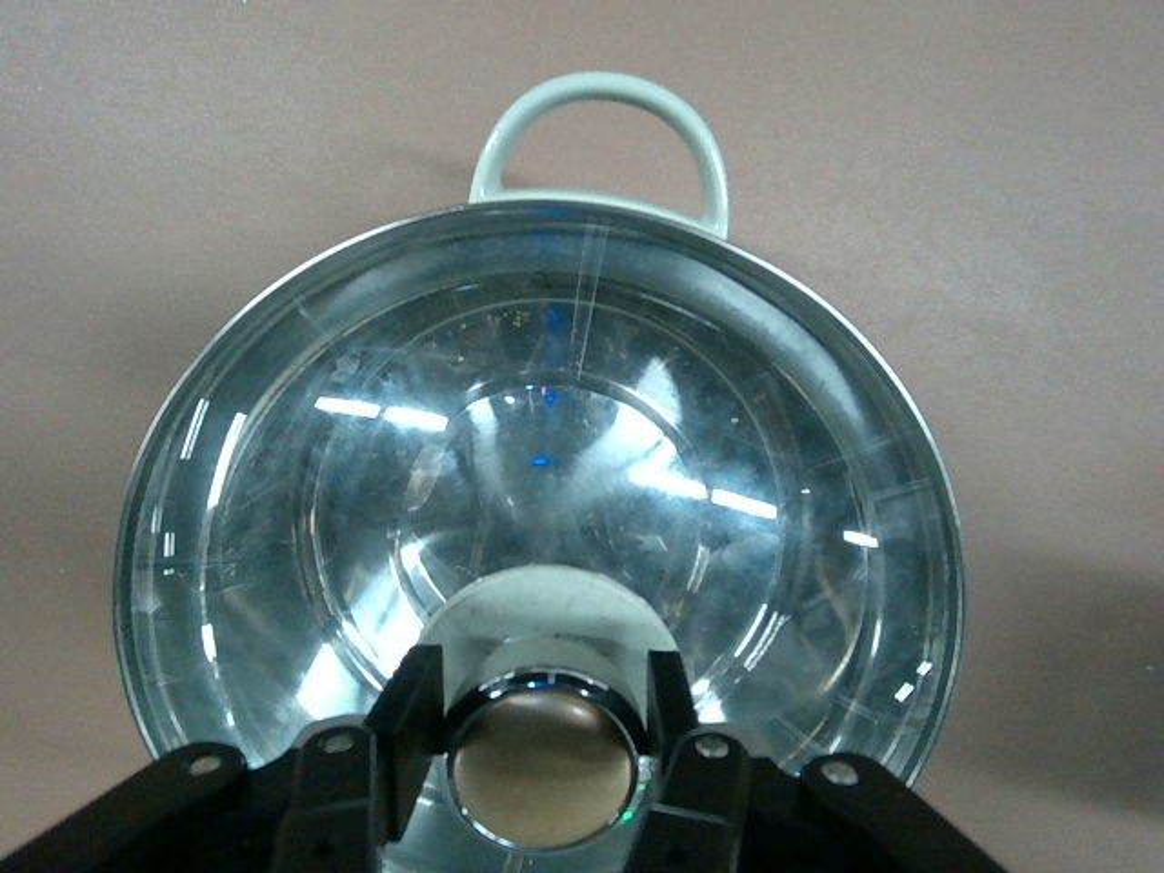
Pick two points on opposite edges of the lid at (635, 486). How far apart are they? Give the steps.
True size ~ 23.9 cm
Endpoints: (134, 474), (949, 494)
Size in the image = sqrt((949 - 134)**2 + (494 - 474)**2) = 815 px
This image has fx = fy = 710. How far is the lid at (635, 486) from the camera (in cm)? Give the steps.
Distance from the camera = focal length * true size / size in the image = 710 * 23.9 / 815 = 20.8 cm
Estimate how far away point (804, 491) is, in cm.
22.7
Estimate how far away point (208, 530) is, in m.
0.211
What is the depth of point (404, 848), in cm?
18.7
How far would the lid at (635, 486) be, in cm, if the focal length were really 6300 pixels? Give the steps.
Distance from the camera = focal length * true size / size in the image = 6300 * 23.9 / 815 = 184.7 cm
